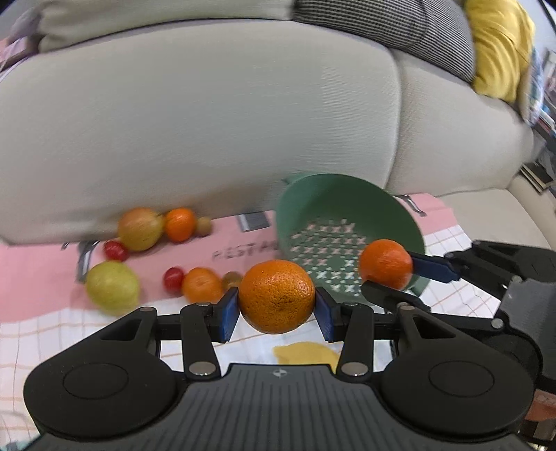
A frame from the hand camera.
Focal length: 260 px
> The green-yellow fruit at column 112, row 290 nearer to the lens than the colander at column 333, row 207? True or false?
True
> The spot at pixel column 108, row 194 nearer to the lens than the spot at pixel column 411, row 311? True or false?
False
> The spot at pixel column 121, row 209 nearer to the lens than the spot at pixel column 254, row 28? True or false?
False
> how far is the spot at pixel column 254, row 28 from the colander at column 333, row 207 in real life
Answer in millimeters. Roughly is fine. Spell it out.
Two hundred seventy-five millimetres
